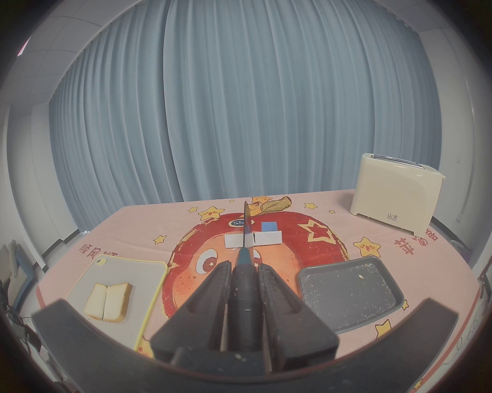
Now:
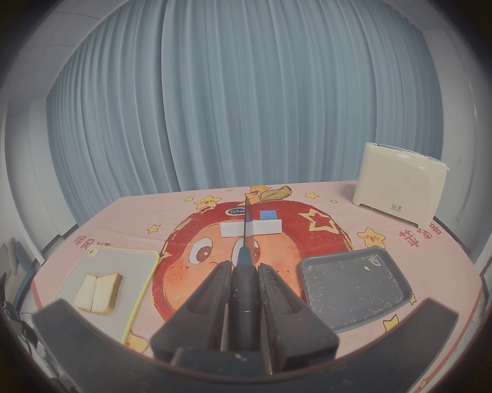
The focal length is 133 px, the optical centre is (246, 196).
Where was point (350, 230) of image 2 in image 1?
[346, 240]
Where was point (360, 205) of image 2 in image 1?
[358, 215]
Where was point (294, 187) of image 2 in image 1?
[294, 197]
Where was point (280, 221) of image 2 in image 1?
[280, 232]
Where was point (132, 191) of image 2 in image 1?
[135, 199]
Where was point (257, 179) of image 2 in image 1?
[258, 189]
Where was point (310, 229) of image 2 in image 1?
[309, 239]
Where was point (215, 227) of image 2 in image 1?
[220, 239]
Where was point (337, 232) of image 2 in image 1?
[334, 242]
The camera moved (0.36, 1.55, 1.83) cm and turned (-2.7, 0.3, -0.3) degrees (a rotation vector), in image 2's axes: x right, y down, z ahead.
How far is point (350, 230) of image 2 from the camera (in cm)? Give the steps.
Match in image 1: (346, 240)
Lens distortion: too large to triangulate
Depth ≈ 21.9 cm
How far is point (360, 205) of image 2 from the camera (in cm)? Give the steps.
Match in image 1: (358, 215)
Lens distortion: too large to triangulate
Depth ≈ 28.6 cm
